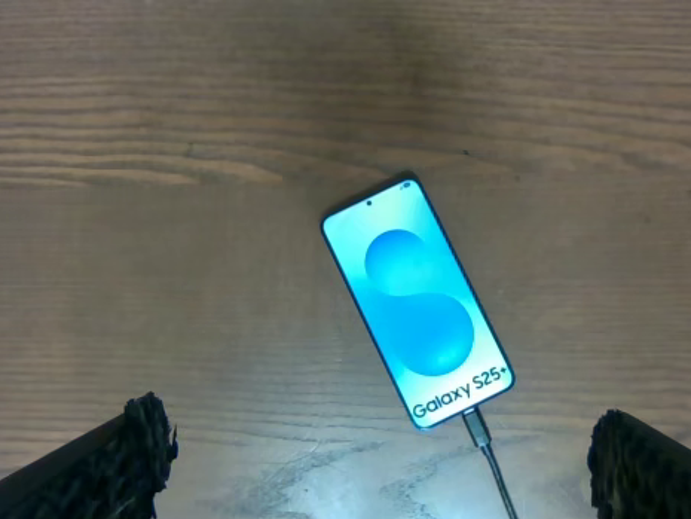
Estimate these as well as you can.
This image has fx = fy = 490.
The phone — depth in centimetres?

32.1 centimeters from the camera.

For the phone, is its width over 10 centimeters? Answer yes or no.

No

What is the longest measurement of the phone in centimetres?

My estimate is 15.8 centimeters.

